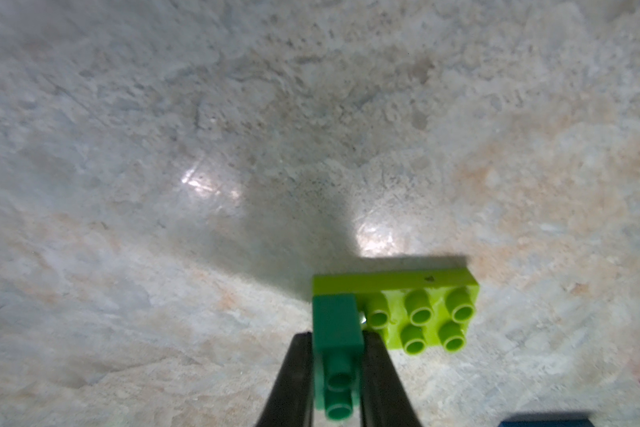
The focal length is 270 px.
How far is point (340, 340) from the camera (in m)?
0.076
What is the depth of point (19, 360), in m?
0.104
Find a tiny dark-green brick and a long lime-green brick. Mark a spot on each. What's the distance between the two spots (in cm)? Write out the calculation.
Tiny dark-green brick: at (338, 328), depth ≈ 7.9 cm
Long lime-green brick: at (417, 307), depth ≈ 9.1 cm
Gap across the image ≈ 2.7 cm
Depth gap = 9.1 − 7.9 = 1.2 cm
Total distance = √(gap across the image² + depth gap²) = √(2.7² + 1.2²) = 3.0 cm
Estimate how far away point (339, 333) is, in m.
0.077
